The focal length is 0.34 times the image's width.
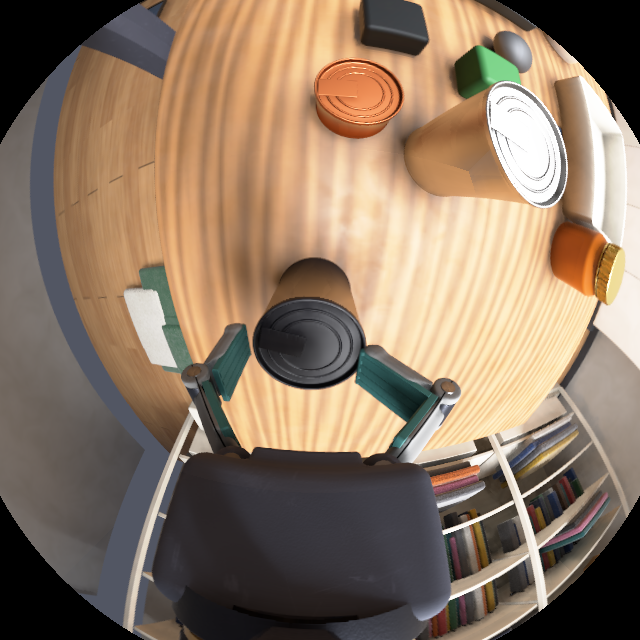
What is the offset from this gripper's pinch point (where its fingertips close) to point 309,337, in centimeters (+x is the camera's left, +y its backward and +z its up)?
(0.3, 2.0, 0.6)

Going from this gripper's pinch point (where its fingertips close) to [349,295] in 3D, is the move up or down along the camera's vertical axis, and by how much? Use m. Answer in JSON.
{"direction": "up", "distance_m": 0.031}

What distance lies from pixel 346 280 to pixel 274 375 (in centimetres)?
8.6

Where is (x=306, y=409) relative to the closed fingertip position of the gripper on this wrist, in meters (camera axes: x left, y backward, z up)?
(0.015, -0.129, -0.098)

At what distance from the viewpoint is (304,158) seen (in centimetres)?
13.0

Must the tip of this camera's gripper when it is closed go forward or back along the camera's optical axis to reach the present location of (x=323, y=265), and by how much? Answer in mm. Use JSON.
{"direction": "forward", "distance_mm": 19}

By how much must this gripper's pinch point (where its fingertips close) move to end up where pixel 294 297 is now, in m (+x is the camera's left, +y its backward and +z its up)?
(0.009, 0.032, 0.026)

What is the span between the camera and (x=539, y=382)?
0.261m

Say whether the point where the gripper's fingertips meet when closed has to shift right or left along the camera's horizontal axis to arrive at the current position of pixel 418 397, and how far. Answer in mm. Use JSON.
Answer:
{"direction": "right", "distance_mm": 47}

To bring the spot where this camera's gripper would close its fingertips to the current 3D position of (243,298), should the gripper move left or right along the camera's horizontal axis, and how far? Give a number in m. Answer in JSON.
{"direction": "left", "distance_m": 0.066}

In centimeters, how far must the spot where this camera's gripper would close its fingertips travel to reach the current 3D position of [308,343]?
1.8

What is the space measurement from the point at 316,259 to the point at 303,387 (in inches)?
3.75

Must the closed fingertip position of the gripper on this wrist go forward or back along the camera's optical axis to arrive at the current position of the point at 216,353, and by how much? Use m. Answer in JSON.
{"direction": "back", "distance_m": 0.031}

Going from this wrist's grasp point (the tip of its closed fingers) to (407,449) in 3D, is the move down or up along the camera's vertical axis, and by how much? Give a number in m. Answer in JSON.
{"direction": "down", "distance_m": 0.032}

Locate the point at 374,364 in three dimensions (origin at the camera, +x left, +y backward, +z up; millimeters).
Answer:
(-27, -106, -22)

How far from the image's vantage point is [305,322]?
0.111 metres

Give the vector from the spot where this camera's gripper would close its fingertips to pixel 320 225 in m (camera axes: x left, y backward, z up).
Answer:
(-0.003, -0.021, 0.087)

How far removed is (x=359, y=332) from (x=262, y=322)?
5.1 cm

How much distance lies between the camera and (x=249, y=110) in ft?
0.350

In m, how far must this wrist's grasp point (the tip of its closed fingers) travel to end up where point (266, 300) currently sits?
0.077
